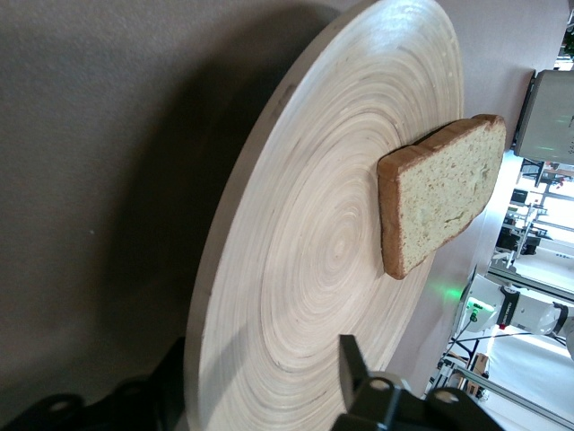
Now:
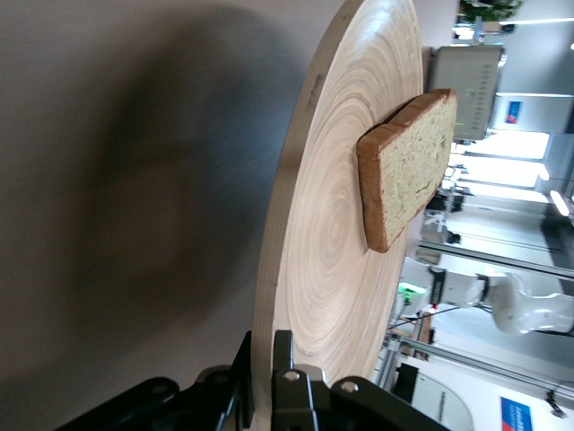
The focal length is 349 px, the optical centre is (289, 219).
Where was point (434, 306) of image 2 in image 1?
[501, 327]
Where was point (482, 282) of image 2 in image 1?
[559, 311]
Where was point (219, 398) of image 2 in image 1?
on the gripper
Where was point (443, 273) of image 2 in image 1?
[516, 294]
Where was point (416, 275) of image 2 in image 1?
[486, 292]
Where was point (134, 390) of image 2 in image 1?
on the gripper
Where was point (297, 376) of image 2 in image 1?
on the gripper
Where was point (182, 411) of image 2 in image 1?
on the gripper
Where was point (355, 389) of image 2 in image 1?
on the gripper
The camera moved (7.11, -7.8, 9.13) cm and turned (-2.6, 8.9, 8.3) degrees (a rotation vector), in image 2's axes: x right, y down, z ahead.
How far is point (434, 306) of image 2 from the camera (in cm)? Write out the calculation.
Match in image 1: (501, 327)
Lens distortion: small
Without the rotation = (501, 327) rotated by (2.6, -8.9, -8.3) degrees = (442, 277)
Shift in y = 277 - 306 = -29 px
Pixels from centre = 277 - 219 = 58 px
Depth = (focal length * move down - pixels from centre * move ahead) / shift = (349 * (-7.8) - 58 * 9.13) / (-29) = (-2722.2 - 529.54) / (-29) = -3251.74 / (-29) = 112.1 cm
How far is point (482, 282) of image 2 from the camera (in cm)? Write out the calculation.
Match in image 1: (559, 311)
Lens distortion: small
Without the rotation = (559, 311) rotated by (2.6, -8.9, -8.3) degrees = (487, 254)
Shift in y = 254 - 282 = -28 px
Pixels from centre = 254 - 219 = 35 px
Depth = (focal length * move down - pixels from centre * move ahead) / shift = (349 * (-7.8) - 35 * 9.13) / (-28) = (-2722.2 - 319.55) / (-28) = -3041.75 / (-28) = 108.6 cm
